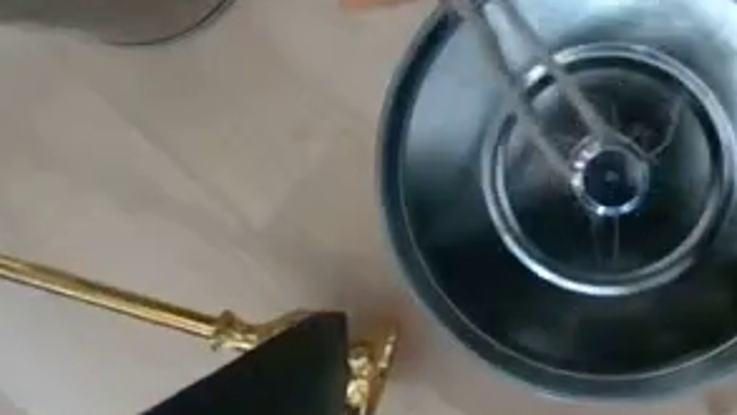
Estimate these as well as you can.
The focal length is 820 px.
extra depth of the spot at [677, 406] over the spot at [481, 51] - 81 millimeters
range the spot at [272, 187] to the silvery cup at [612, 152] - 131 millimeters
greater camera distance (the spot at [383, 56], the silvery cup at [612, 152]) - the spot at [383, 56]
